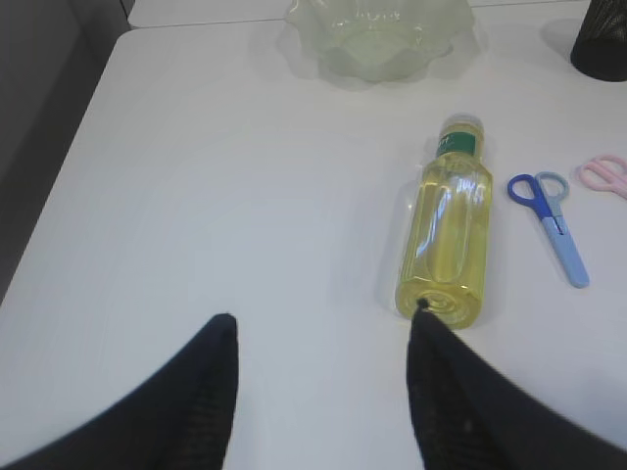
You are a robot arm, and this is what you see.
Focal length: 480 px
Q: To move the blue scissors toward the middle of the image, do I slide it right or left?
A: left
Q: To widen the gap between the bottle at 443,271 and the blue scissors, which way in the picture should the bottle at 443,271 be slid, left or right?
A: left
Q: To bring the bottle at 443,271 and the gripper together by moving only the bottle at 443,271, which way should it go in the camera view: right or left?
A: left
